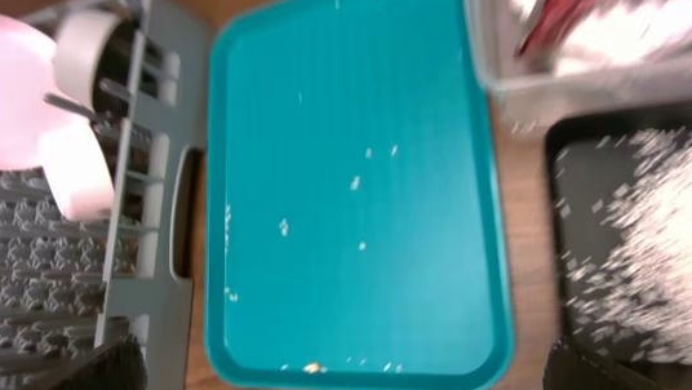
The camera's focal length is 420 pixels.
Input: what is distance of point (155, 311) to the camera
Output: Its depth is about 42.2 centimetres.
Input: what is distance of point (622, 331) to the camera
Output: Its depth is about 29.9 centimetres.
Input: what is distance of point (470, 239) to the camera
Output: Its depth is about 35.6 centimetres.
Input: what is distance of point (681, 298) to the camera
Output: Its depth is about 28.9 centimetres.
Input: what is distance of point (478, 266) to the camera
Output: Its depth is about 34.9 centimetres.
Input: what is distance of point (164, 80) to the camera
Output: Its depth is about 46.2 centimetres.
